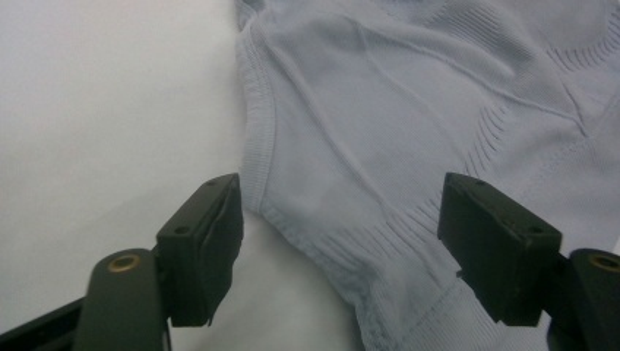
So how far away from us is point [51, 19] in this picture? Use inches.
6.4 in
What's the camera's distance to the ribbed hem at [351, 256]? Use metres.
0.121 m
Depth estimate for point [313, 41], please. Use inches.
7.0 in
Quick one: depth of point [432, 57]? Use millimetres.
202 mm
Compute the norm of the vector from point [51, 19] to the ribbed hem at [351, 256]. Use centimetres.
19.1 cm
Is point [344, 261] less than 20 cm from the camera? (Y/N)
Y
